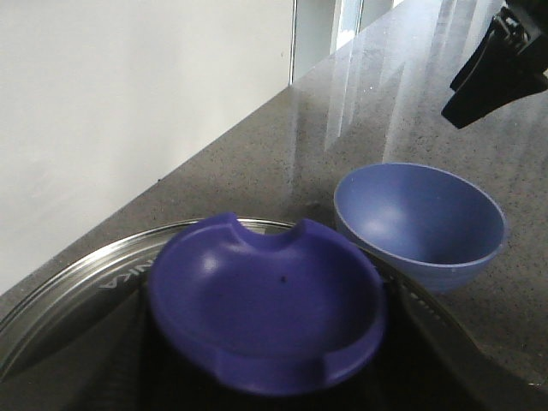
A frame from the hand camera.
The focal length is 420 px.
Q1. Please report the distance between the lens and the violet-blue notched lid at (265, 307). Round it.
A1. 4 inches

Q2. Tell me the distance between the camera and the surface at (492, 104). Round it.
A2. 12 inches

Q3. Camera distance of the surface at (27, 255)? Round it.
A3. 15 inches

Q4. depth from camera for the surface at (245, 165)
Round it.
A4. 21 inches

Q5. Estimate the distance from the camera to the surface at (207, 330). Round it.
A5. 4 inches

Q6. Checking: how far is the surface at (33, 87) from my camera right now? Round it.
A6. 13 inches

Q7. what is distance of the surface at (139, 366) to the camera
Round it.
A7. 3 inches

